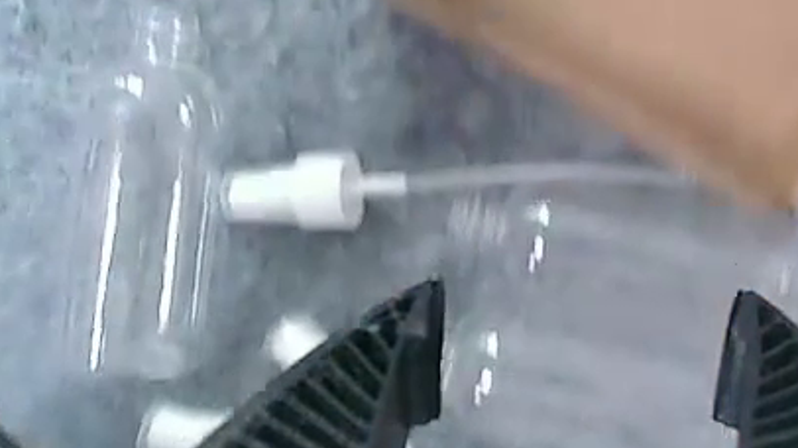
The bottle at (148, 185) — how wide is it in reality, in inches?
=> Just about 1.9 inches.
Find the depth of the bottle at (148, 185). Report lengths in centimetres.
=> 30.9 centimetres or so.
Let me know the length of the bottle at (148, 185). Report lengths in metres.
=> Around 0.128 metres long.
